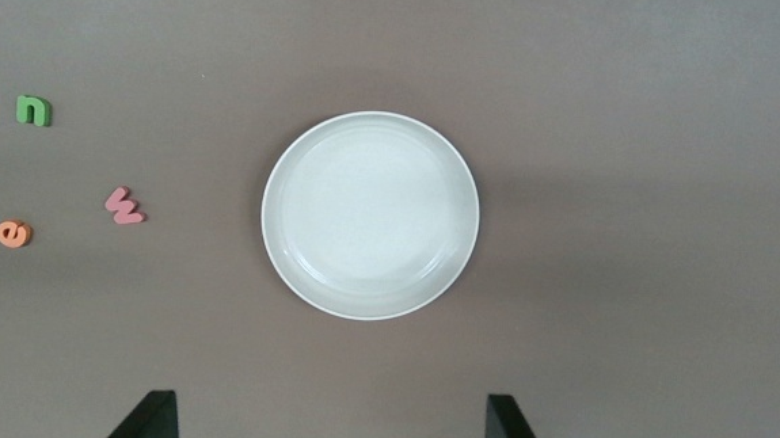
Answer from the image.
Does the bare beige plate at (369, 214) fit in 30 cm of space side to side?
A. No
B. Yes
B.

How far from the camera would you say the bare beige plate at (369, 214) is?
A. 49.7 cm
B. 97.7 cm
A.

